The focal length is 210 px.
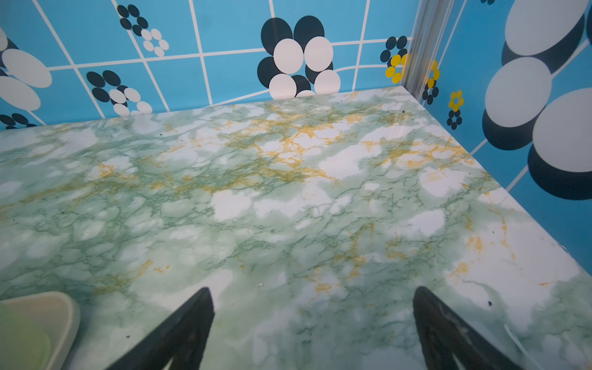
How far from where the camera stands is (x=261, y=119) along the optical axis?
1.131 ft

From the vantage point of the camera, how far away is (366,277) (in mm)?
176

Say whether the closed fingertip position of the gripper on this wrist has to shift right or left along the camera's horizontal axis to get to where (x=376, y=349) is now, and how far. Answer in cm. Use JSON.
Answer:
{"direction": "right", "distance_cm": 4.6}

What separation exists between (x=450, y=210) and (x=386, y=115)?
0.582ft

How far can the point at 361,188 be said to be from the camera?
241 millimetres

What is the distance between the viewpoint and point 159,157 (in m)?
0.290

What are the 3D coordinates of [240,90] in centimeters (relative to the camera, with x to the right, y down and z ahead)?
(-14.3, -16.5, 41.1)

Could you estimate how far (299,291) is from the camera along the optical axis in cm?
17.1

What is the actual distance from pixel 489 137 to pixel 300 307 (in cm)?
33.9

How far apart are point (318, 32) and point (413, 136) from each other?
24.1 centimetres

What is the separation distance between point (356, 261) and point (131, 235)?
22.5cm

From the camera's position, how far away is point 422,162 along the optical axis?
0.870 feet

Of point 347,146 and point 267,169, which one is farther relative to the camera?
point 347,146

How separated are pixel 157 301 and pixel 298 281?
0.116 m

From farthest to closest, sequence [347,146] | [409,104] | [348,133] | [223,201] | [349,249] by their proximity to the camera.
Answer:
1. [409,104]
2. [348,133]
3. [347,146]
4. [223,201]
5. [349,249]

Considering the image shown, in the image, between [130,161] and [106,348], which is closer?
[106,348]

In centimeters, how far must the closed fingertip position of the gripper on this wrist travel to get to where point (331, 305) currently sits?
8.3

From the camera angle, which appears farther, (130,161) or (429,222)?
(130,161)

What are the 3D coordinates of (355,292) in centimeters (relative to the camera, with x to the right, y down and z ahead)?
(3.5, 8.6, 16.9)

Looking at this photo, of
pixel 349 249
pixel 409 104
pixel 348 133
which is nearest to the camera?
pixel 349 249

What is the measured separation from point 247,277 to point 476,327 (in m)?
0.178

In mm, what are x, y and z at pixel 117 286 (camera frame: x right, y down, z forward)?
(-168, 86, 178)

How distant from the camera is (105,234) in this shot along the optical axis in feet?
0.696

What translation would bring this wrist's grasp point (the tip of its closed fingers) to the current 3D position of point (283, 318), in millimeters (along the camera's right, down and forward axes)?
(-21, 49, 65)

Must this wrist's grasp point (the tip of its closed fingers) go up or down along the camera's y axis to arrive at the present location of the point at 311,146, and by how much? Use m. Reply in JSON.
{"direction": "up", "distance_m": 0.093}

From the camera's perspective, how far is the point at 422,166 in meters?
0.261

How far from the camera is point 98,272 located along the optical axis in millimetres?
186
